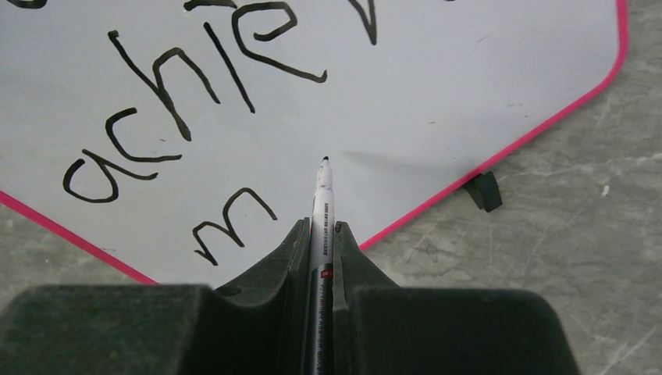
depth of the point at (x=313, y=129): 20 centimeters
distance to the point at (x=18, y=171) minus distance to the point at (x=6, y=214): -18 centimeters
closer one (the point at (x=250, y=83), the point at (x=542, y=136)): the point at (x=250, y=83)
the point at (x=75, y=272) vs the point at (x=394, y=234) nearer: the point at (x=394, y=234)
